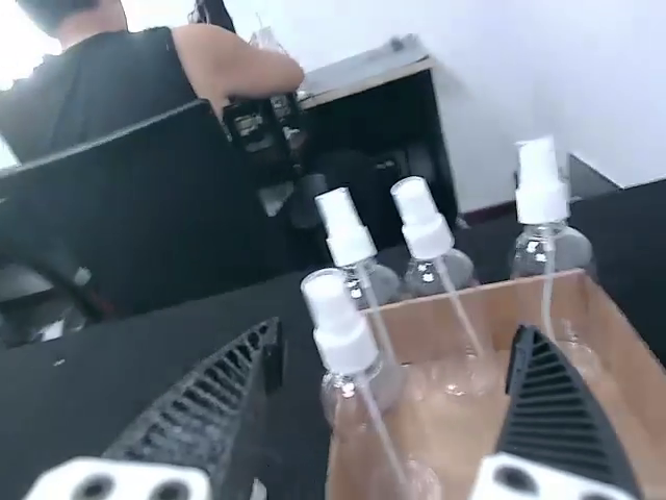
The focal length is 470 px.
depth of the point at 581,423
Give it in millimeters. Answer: 85 millimeters
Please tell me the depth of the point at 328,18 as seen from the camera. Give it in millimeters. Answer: 1501 millimeters
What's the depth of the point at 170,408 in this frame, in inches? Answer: 3.6 inches
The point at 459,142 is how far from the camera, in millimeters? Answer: 1614 millimeters
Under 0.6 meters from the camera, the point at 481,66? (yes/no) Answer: No
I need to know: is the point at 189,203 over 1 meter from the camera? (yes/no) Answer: No
